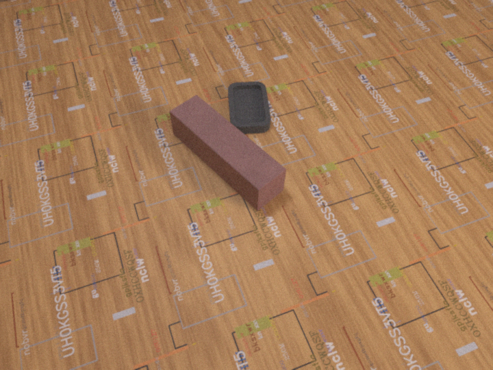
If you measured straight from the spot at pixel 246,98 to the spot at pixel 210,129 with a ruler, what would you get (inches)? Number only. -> 5
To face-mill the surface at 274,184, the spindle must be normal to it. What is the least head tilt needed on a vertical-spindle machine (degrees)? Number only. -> 90
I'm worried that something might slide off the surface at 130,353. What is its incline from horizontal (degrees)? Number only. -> 0
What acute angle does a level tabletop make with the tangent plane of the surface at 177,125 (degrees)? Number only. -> 90
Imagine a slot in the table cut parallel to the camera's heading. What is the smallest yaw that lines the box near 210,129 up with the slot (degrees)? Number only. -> 44
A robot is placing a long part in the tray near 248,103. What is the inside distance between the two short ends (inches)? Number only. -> 3
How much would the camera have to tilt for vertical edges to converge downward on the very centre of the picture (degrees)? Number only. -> 35
